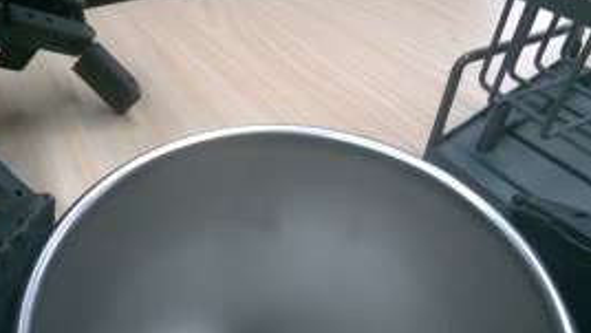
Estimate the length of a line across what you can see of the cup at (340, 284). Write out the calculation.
Real size ~ 7.6 cm
Endpoints: (27, 284), (552, 284)
Apparent size = 552 - 27 = 525 px
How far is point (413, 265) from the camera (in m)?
0.088
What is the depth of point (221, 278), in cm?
9.7
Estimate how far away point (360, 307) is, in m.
0.094
